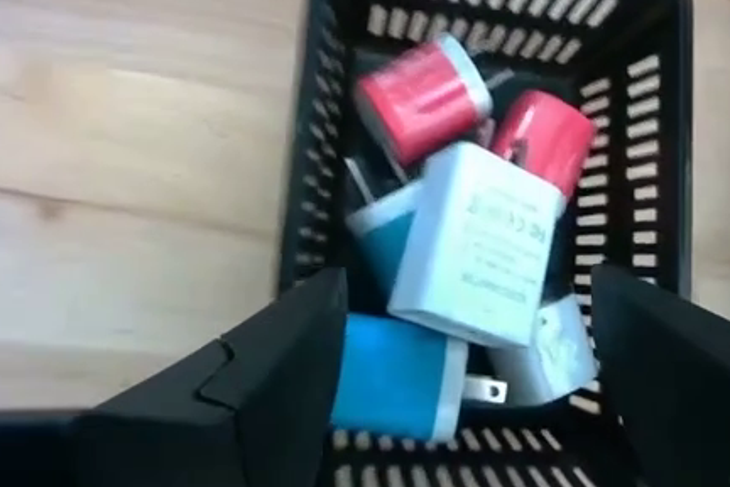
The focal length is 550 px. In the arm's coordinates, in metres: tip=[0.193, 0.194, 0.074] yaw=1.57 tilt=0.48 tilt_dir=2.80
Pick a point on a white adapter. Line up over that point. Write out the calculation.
White adapter: at (473, 259)
Where the gripper would land: (446, 287)
Error right in the picture ≈ 0.008 m
Error up in the picture ≈ 0.008 m
Picture right, in the arm's axes = (cos(yaw), sin(yaw)) = (cos(1.57), sin(1.57)) = (0.001, 1.000)
Picture up, in the arm's axes = (-sin(yaw), cos(yaw)) = (-1.000, 0.001)
Move = error right × picture right + error up × picture up = 0.008 × (0.001, 1.000) + 0.008 × (-1.000, 0.001) = (-0.008, 0.008) m
Target = tip + move = (0.193, 0.194) + (-0.008, 0.008) = (0.185, 0.202) m
Distance to move = √((-0.008)² + 0.008²) = 0.011 m
Lined up to begin with (within 0.02 m)? 0.011 < 0.02, so yes
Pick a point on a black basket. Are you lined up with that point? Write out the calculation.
Black basket: at (578, 22)
Where the gripper would land: (446, 287)
Error right in the picture ≈ 0.049 m
Error up in the picture ≈ 0.084 m
Picture right, in the arm's axes = (cos(yaw), sin(yaw)) = (cos(1.57), sin(1.57)) = (0.001, 1.000)
Picture up, in the arm's axes = (-sin(yaw), cos(yaw)) = (-1.000, 0.001)
Move = error right × picture right + error up × picture up = 0.049 × (0.001, 1.000) + 0.084 × (-1.000, 0.001) = (-0.084, 0.049) m
Target = tip + move = (0.193, 0.194) + (-0.084, 0.049) = (0.109, 0.243) m
Distance to move = √((-0.084)² + 0.049²) = 0.097 m
Lined up (within 0.02 m)? 0.097 ≥ 0.02, so no
